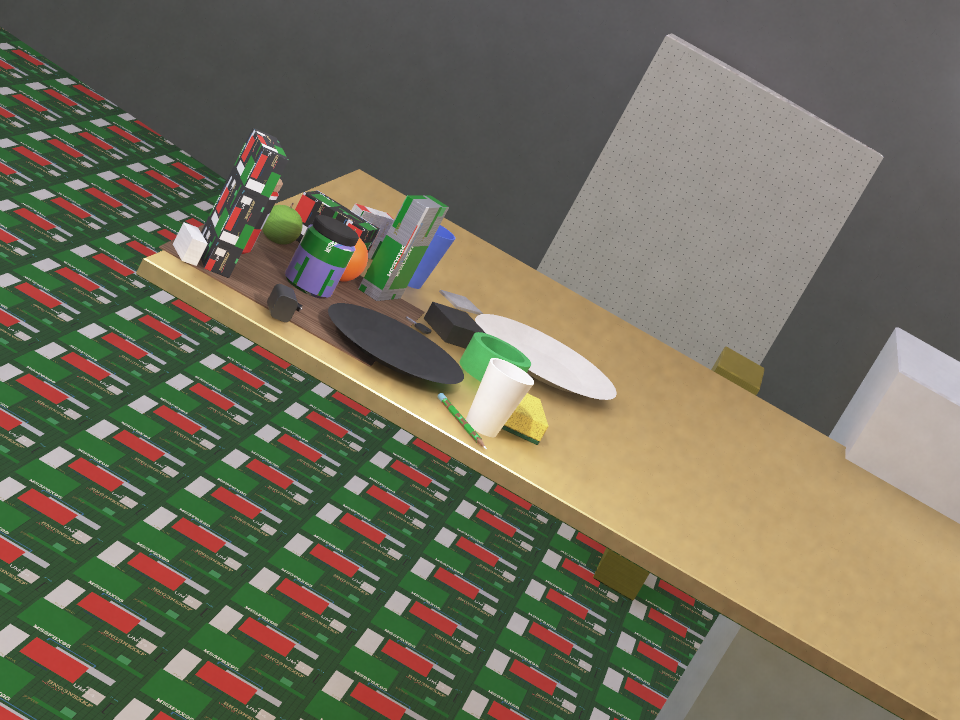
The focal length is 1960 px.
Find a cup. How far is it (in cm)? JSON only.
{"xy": [498, 396], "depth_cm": 272.8}
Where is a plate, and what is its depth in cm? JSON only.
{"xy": [395, 344], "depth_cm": 290.7}
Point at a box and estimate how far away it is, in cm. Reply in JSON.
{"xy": [403, 247], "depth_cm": 305.1}
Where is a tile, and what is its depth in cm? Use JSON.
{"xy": [460, 302], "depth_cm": 331.3}
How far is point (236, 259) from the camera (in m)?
2.800
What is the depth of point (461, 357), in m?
3.014
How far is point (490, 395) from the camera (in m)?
2.732
